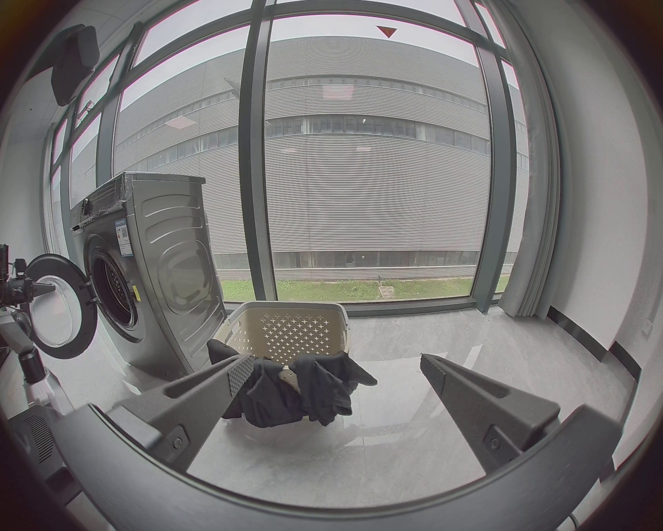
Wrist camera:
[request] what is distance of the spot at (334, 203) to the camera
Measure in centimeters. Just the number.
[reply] 96.1
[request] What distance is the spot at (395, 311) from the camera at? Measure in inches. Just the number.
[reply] 43.8
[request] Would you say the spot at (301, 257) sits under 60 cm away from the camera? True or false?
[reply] false
